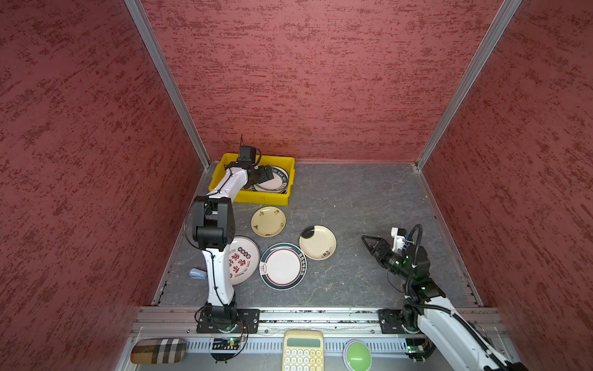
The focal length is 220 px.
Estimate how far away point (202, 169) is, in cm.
127.8
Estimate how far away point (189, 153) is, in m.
1.122
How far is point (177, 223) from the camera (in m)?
1.005
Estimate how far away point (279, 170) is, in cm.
114.5
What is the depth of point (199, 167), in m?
1.244
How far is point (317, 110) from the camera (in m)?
1.024
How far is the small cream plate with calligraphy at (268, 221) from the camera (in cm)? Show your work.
Opposite edges: (250, 221), (286, 221)
Actual span ≈ 15.9 cm
Apparent span = 286 − 250 = 36 px
Depth = focal length × actual span / apparent span = 220 × 15.9 / 36 = 97.2 cm
